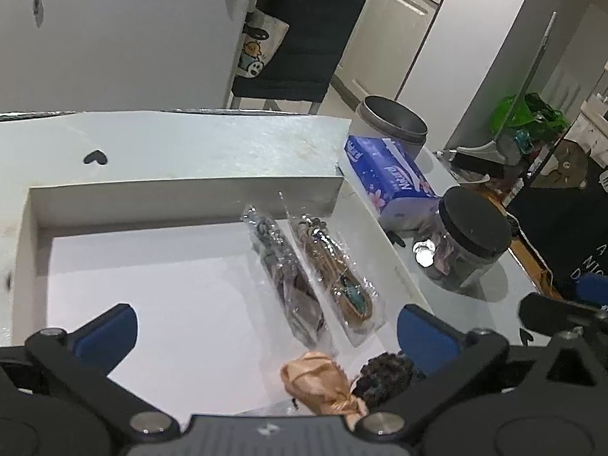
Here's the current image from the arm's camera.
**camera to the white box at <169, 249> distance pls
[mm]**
around 351 mm

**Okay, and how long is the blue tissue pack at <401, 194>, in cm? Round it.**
around 12 cm

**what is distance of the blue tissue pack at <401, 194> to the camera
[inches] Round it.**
around 16 in

